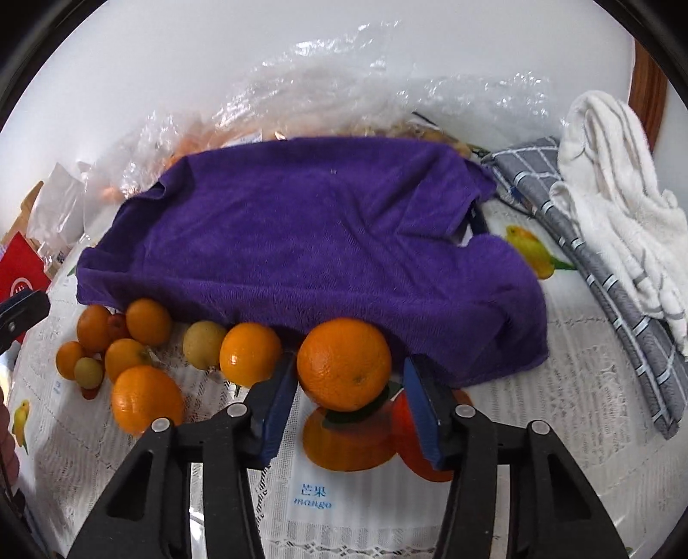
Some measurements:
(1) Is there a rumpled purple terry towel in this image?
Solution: Yes
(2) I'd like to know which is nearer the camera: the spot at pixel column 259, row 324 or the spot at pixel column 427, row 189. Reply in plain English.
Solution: Closer: the spot at pixel column 259, row 324
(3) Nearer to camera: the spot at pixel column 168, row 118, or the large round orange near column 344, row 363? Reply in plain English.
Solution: Looks like the large round orange near column 344, row 363.
